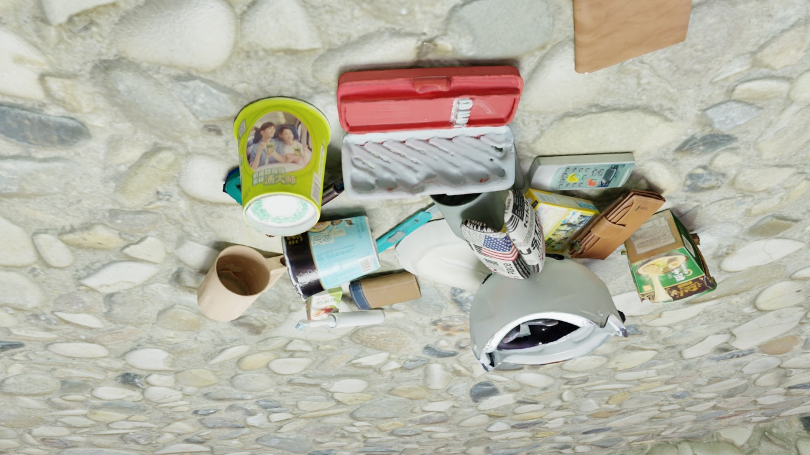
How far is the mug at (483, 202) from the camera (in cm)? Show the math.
Edges: (442, 216), (524, 179)
Real size: about 11.6 cm
Size in pixels = sqrt((524 - 442)^2 + (216 - 179)^2) = 90 px
Focal length: about 580 px
Distance = focal length * real size / size in pixels = 580 * 11.6 / 90 = 74.8 cm
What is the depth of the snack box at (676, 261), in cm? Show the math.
Edges: (656, 212), (686, 297)
Real size: about 14.1 cm
Size in pixels = sqrt((686 - 656)^2 + (297 - 212)^2) = 90 px
Distance = focal length * real size / size in pixels = 580 * 14.1 / 90 = 90.9 cm
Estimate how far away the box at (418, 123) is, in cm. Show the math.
Edges: (336, 106), (518, 106)
Real size: about 20.3 cm
Size in pixels = 518 - 336 = 182 px
Distance = focal length * real size / size in pixels = 580 * 20.3 / 182 = 64.7 cm
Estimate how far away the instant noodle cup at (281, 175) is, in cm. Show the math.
Edges: (281, 96), (281, 236)
Real size: about 15.5 cm
Size in pixels = 236 - 96 = 140 px
Distance = focal length * real size / size in pixels = 580 * 15.5 / 140 = 64.2 cm
